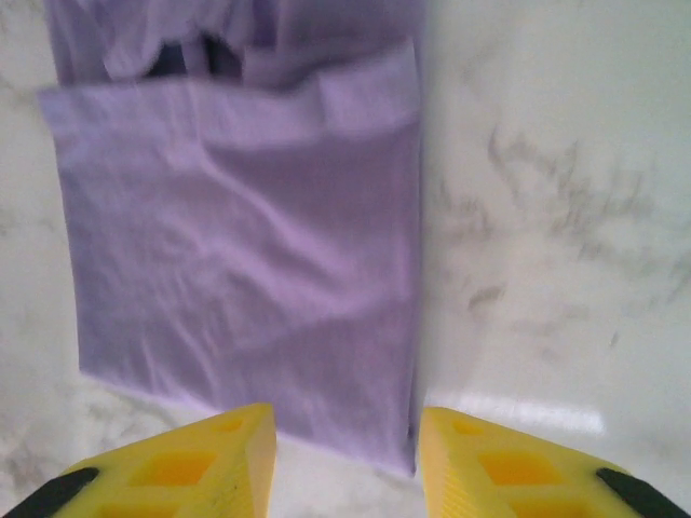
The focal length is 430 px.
Distance of the surface at column 545, row 44 from the lens? Use centimetres. Answer in a sentence. The depth is 14.3 cm.
Distance of the shirt at column 238, row 248 from the lens? Use centimetres. Answer in a sentence. The depth is 20.4 cm.
Distance of the surface at column 626, row 262 from the lens? Use centimetres. Answer in a sentence. The depth is 14.9 cm.
Distance of the surface at column 609, row 494 from the lens? Use centimetres. Answer in a sentence. The depth is 5.8 cm.
Distance of the surface at column 311, row 29 from the lens? Use centimetres. Answer in a sentence. The depth is 16.9 cm.
Distance of the surface at column 53, row 136 from the lens? Use centimetres. Answer in a sentence. The depth is 23.7 cm.
I'm trying to tell which is farther from the camera, the surface at column 561, row 466 or the surface at column 134, row 366. Tell me briefly. the surface at column 134, row 366
Kindly provide the distance between the surface at column 609, row 494 and the shirt at column 238, row 248. Use centimetres. Tell me briefly. Estimated: 17.5 cm.
